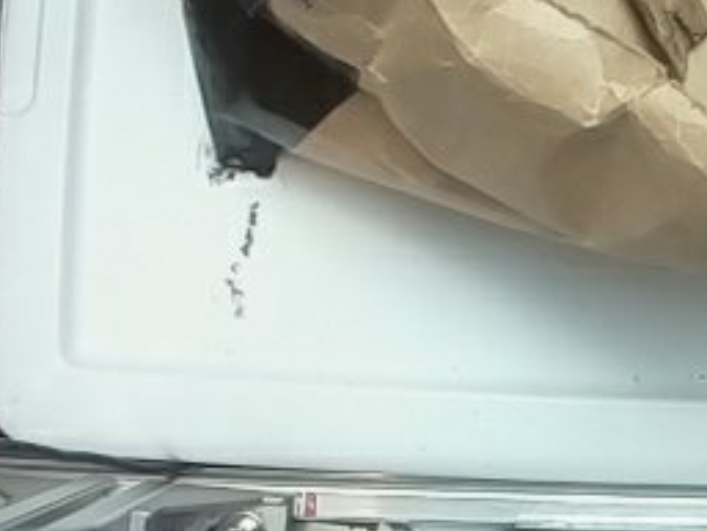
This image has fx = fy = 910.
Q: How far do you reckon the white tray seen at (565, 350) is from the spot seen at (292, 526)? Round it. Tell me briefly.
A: Close to 10 cm.
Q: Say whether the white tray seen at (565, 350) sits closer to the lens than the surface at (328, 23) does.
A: No.
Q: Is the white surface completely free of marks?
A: No, it has dark marks
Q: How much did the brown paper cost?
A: The photo doesn't show what the brown paper cost, so I can't tell.
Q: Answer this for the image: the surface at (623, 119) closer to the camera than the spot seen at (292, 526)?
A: Yes.
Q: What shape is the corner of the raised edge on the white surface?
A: Rounded
